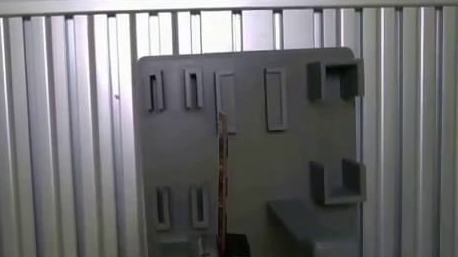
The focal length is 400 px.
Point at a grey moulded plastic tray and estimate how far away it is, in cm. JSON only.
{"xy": [295, 176], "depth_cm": 37.8}
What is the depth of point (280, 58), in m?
0.370
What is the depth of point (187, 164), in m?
0.375
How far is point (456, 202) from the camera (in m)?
0.394
